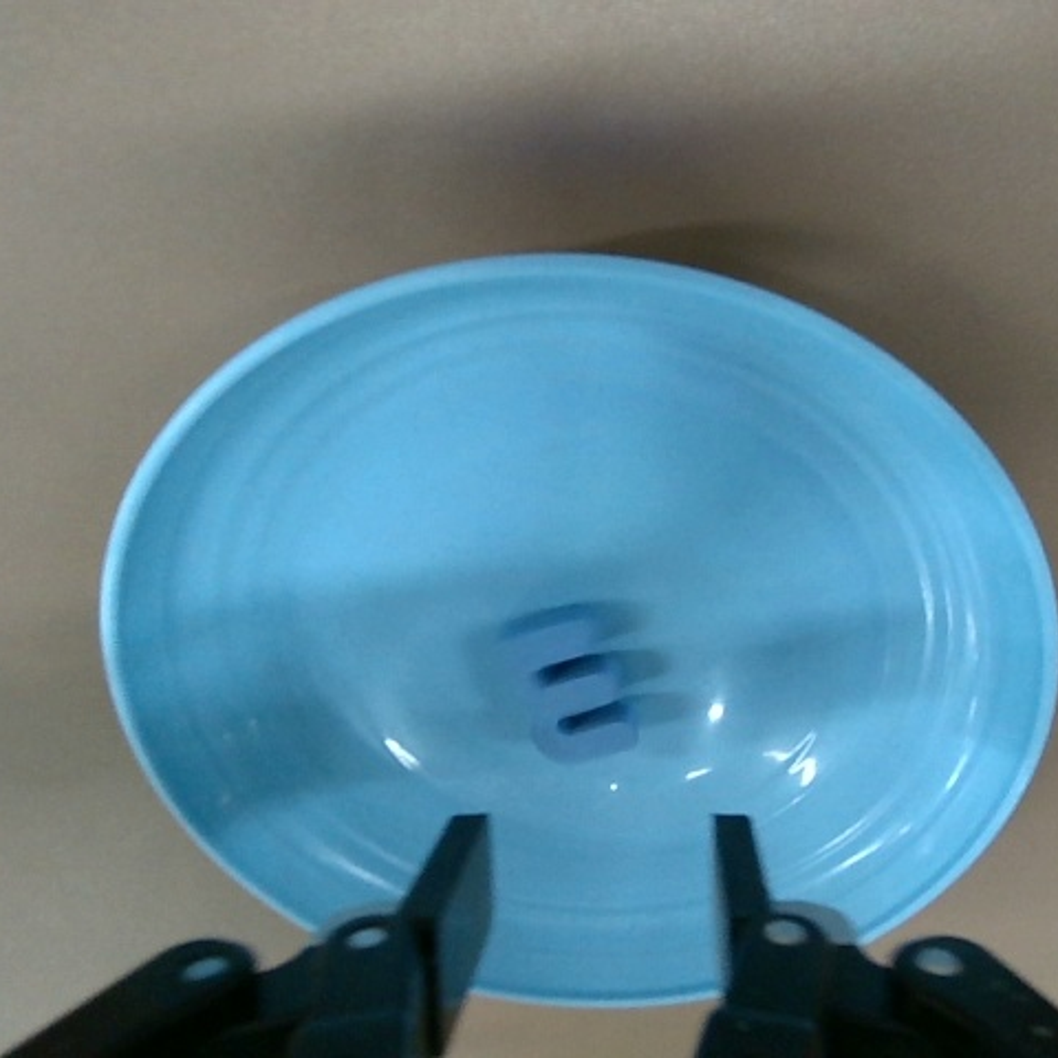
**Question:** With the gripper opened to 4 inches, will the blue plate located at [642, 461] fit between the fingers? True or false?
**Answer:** false

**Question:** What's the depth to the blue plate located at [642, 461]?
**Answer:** 0.172 meters

